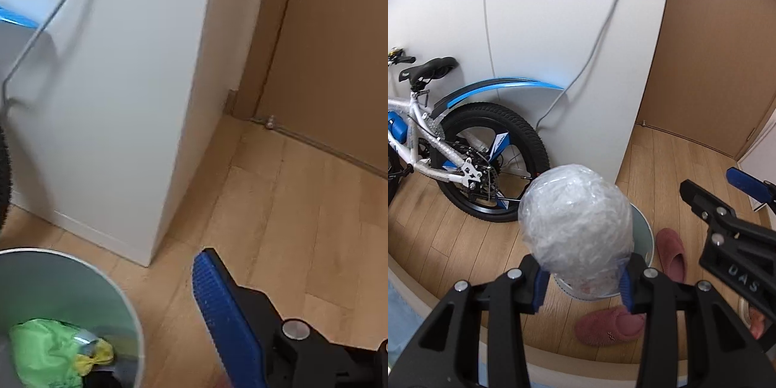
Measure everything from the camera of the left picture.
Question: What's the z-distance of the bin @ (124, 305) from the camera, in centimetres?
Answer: Maybe 35.4 centimetres.

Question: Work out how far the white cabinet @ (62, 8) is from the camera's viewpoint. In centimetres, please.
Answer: Estimated at 38.5 centimetres.

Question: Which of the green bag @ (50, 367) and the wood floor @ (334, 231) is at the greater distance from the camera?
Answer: The wood floor is farther.

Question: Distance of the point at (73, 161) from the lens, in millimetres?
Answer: Depth: 571 millimetres.

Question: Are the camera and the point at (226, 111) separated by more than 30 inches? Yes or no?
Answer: yes

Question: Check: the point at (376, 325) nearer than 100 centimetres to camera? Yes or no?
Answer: yes

